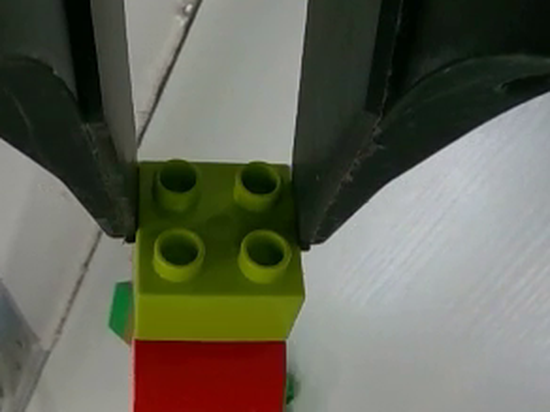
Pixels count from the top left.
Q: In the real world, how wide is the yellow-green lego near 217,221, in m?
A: 0.031 m.
